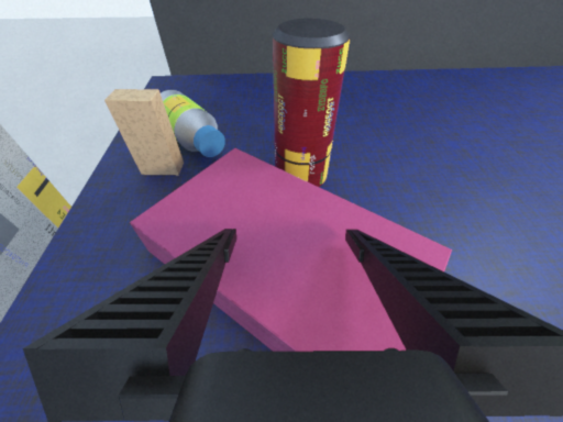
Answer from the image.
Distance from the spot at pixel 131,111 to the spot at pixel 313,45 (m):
0.162
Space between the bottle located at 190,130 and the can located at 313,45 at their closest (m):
0.061
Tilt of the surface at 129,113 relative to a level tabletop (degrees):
90
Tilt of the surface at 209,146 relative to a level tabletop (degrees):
90
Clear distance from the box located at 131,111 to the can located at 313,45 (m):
0.102
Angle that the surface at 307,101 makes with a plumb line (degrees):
0
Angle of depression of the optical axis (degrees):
48
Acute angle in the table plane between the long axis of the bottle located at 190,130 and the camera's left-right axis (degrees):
49
